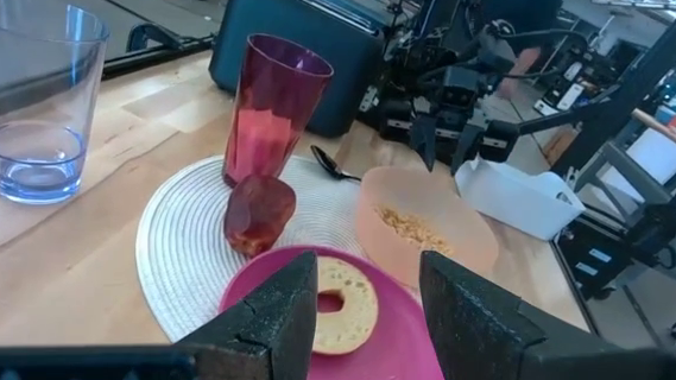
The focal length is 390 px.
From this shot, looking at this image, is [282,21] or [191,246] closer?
[191,246]

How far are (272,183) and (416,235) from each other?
215 millimetres

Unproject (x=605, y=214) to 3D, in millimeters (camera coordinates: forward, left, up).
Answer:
(939, -655, -60)

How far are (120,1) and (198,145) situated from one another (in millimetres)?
3378

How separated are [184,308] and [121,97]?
33.5cm

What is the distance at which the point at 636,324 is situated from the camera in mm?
2754

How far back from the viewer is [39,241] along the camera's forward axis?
0.962 feet

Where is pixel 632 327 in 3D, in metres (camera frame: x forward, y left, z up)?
(2.704, -2.099, -0.977)

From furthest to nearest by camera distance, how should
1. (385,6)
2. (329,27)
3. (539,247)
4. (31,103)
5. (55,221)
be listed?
(385,6) → (539,247) → (329,27) → (55,221) → (31,103)

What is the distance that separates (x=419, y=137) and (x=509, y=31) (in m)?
0.206

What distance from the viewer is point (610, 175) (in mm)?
3747

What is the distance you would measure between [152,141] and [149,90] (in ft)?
0.431

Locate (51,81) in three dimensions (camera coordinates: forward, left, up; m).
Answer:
(0.265, 0.199, 0.076)

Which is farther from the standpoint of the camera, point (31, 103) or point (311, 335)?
point (31, 103)

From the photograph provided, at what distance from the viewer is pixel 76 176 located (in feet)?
1.100

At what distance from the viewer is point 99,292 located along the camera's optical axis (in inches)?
10.99

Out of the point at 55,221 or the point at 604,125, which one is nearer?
the point at 55,221

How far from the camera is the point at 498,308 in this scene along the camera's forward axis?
0.070 meters

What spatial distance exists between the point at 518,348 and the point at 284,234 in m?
0.361

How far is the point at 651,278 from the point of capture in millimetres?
3250

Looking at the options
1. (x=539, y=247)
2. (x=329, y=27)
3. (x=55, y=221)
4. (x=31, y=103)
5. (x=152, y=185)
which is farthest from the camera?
(x=539, y=247)

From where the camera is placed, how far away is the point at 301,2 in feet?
1.797

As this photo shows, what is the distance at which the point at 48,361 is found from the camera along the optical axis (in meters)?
0.034
